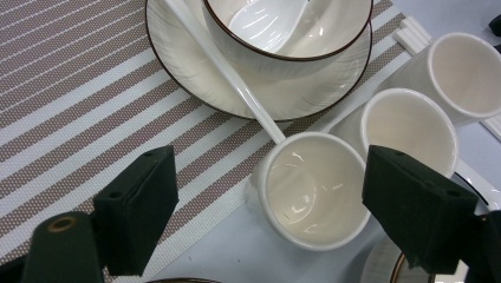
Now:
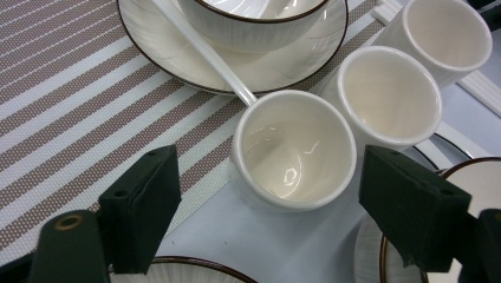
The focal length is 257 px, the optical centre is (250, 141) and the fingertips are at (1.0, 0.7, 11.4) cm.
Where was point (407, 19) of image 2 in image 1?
[432, 61]
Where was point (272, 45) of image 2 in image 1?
[297, 76]
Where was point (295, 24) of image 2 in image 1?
[324, 61]
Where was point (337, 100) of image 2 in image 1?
[357, 136]
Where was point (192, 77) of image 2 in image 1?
[213, 99]
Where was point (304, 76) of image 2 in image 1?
[325, 104]
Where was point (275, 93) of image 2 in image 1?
[303, 134]
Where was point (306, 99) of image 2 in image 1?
[331, 142]
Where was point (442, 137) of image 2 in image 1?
[461, 177]
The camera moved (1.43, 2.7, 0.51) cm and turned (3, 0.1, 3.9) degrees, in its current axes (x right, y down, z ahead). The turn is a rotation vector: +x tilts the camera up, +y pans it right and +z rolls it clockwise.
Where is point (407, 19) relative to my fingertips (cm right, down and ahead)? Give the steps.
In image 1: (432, 61)
Lens distortion: small
With the camera's turn undone = (432, 61) rotated by (-3, -0.1, -3.9) degrees = (423, 64)
Disparity in y = 64 - 19 = 45 px
Pixels from centre = 64 - 141 = -77 px
Depth = (focal length * move down - pixels from centre * move ahead) / disparity = (257 * 2.7 - (-77) * 0.51) / 45 = (693.9 - (-39.27)) / 45 = 733.17 / 45 = 16.3 cm
Right of the camera ≈ 10.0 cm
Down from the camera ≈ -7.9 cm
Offset = (right, down, depth) - fingertips = (10.0, -7.9, 16.3) - (1.0, 0.7, 11.4) = (9.0, -8.6, 4.9) cm
Is that point where the fingertips would close? no
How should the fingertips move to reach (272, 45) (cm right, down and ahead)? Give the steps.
In image 1: (297, 76)
Lens distortion: small
With the camera's turn undone = (297, 76) rotated by (-3, -0.1, -3.9) degrees = (292, 87)
Disparity in y = 87 - 45 = 42 px
Pixels from centre = 87 - 141 = -54 px
Depth = (focal length * move down - pixels from centre * move ahead) / disparity = (257 * 2.7 - (-54) * 0.51) / 42 = (693.9 - (-27.54)) / 42 = 721.44 / 42 = 17.2 cm
Right of the camera = (x - centre x) * depth / focal length = (272 - 250) * 17.2 / 257 = 1.5 cm
Down from the camera = (y - centre y) * depth / focal length = (45 - 141) * 17.2 / 257 = -6.4 cm
Offset = (right, down, depth) - fingertips = (1.5, -6.4, 17.2) - (1.0, 0.7, 11.4) = (0.5, -7.1, 5.8) cm
Is that point where the fingertips would close? no
